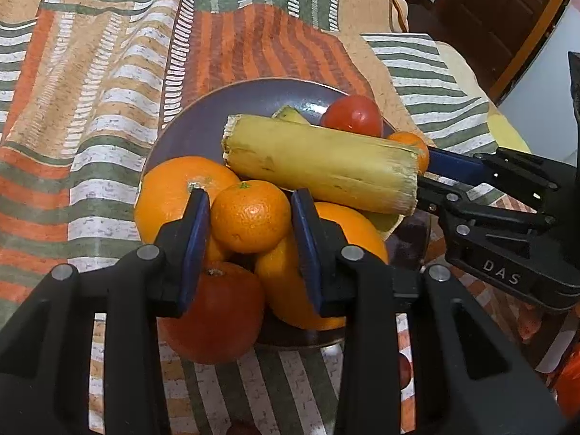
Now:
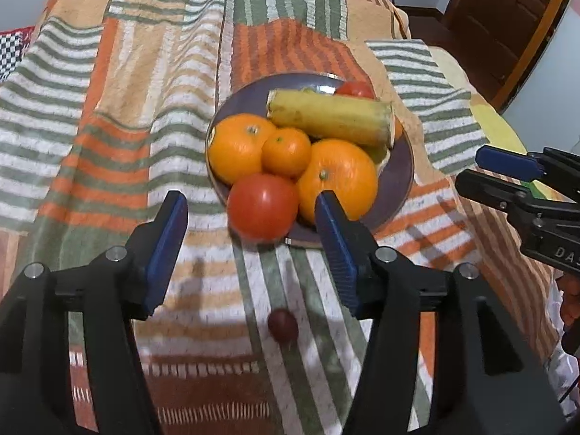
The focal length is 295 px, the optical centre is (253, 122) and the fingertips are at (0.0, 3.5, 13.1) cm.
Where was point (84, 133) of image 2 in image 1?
out of view
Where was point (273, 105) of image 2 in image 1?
[231, 141]
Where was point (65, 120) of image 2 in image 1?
out of view
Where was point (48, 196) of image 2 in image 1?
out of view
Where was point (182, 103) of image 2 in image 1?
[108, 131]
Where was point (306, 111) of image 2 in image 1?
[283, 156]
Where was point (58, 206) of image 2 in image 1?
out of view
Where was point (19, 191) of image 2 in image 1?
out of view
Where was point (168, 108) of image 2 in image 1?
[91, 138]
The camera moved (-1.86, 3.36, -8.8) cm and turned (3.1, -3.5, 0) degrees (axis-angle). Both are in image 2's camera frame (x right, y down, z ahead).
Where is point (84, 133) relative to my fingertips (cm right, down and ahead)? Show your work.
Match in image 1: out of view, so can't triangulate
Depth by eye ≈ 24.0 cm
Right of the camera ≈ -15.6 cm
Down from the camera ≈ 1.1 cm
From the fingertips = (right, down, depth) − fingertips = (-15.6, 1.1, 24.0) − (0.0, 3.5, 13.1) = (-15.6, -2.4, 10.9) cm
Between the fingers? no
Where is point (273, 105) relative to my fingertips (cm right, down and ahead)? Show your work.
Match in image 1: (231, 141)
Lens distortion: small
With the camera's turn undone = (231, 141) rotated by (-3.1, 3.5, 0) degrees = (249, 157)
Shift in y = 157 − 105 = 52 px
Pixels from centre = 157 − 122 = 35 px
Depth = (focal length × move down − pixels from centre × move ahead) ÷ shift = (295 × 3.36 − 35 × (-8.8)) ÷ 52 = (991.2 − (-308)) ÷ 52 = 1299.2 ÷ 52 = 25.0 cm
Right of the camera = (x − centre x) × depth ÷ focal length = (273 − 253) × 25.0 ÷ 295 = 1.7 cm
Down from the camera = (y − centre y) × depth ÷ focal length = (105 − 122) × 25.0 ÷ 295 = -1.4 cm
From the fingertips = (right, down, depth) − fingertips = (1.7, -1.4, 25.0) − (0.0, 3.5, 13.1) = (1.7, -4.9, 11.9) cm
Between the fingers? no
